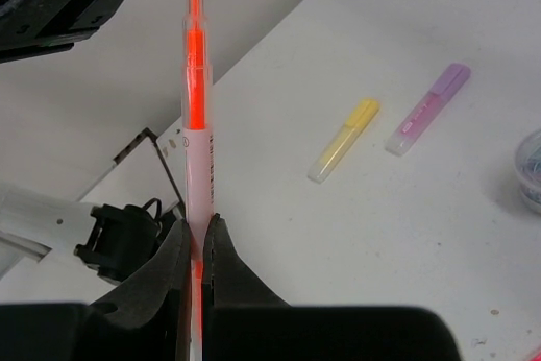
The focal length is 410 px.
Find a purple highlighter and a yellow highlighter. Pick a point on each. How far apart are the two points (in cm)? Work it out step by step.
Purple highlighter: pixel (458, 73), depth ≈ 43.3 cm
Yellow highlighter: pixel (367, 109), depth ≈ 48.4 cm
Gap across the image ≈ 8.4 cm
Depth gap = 48.4 − 43.3 = 5.1 cm
Distance = √(gap across the image² + depth gap²) = √(8.4² + 5.1²) = 9.8 cm
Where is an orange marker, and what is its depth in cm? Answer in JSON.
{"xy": [198, 136], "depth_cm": 12.9}
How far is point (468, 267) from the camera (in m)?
0.35
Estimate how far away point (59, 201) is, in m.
0.46
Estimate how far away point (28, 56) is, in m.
0.16
